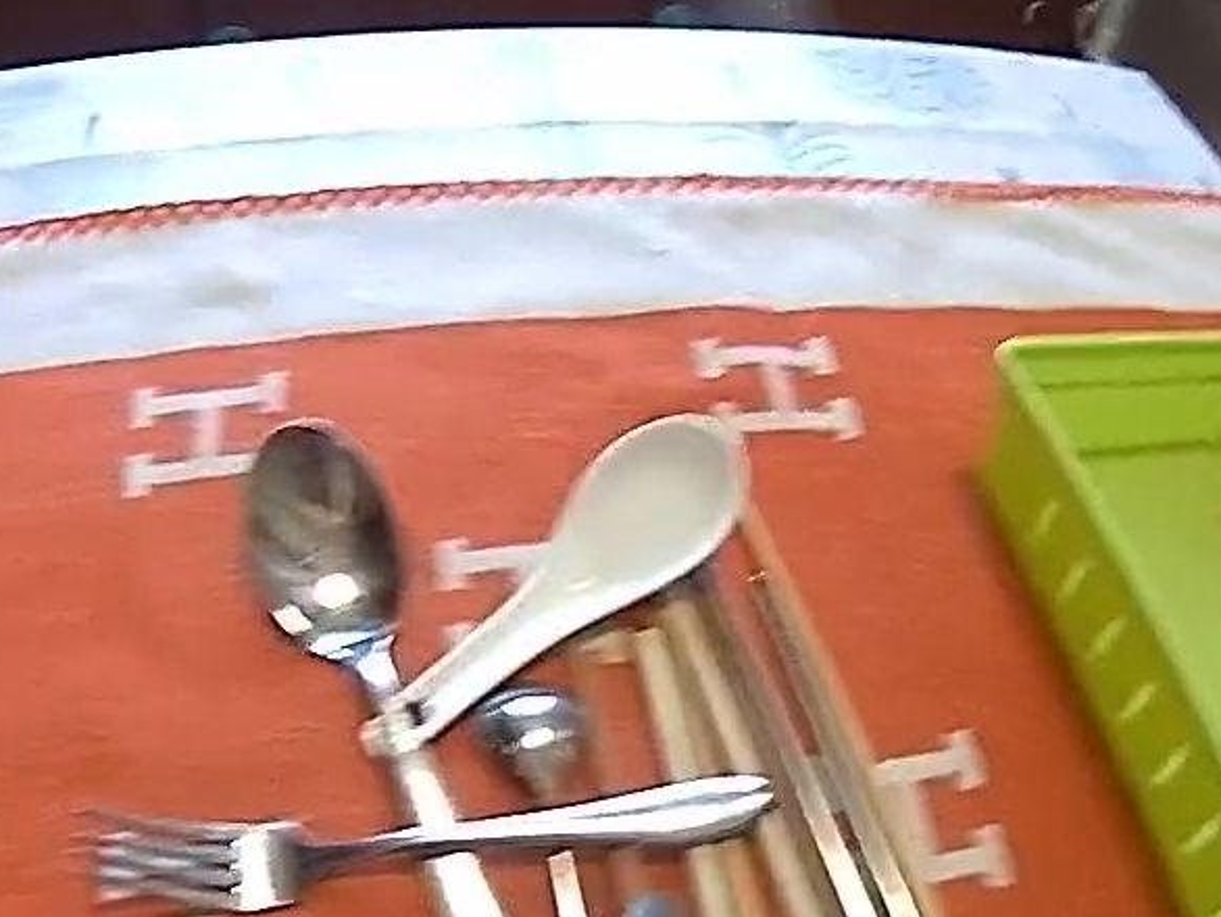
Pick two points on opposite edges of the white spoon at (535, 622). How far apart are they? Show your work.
True size ~ 12.1 cm
Edge pixels: (407, 751), (730, 429)
Size in pixels = sqrt((730 - 407)**2 + (751 - 429)**2) = 456 px
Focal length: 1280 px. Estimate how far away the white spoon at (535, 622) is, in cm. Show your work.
Distance = focal length * true size / size in pixels = 1280 * 12.1 / 456 = 34.0 cm
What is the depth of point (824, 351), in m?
0.407
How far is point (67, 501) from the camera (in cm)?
34.9
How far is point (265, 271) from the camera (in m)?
0.408
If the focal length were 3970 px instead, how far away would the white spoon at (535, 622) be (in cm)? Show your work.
Distance = focal length * true size / size in pixels = 3970 * 12.1 / 456 = 105.3 cm
